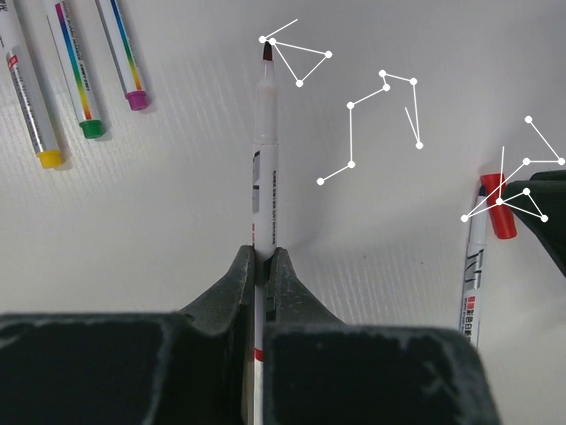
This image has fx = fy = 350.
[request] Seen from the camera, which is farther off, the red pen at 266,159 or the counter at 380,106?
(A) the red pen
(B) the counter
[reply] (B) the counter
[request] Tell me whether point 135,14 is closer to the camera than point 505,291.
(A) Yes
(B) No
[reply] (A) Yes
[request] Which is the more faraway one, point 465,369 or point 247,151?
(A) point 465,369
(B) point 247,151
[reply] (B) point 247,151
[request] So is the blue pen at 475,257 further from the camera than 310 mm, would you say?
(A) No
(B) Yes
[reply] (A) No
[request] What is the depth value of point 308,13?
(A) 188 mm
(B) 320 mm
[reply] (A) 188 mm
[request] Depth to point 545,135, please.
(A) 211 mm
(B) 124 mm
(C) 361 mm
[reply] (A) 211 mm
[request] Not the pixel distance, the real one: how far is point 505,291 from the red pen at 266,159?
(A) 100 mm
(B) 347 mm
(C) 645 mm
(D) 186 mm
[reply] (D) 186 mm
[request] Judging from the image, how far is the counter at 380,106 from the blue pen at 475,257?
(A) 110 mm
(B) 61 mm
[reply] (A) 110 mm
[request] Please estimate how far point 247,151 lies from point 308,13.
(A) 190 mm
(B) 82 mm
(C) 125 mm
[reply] (B) 82 mm
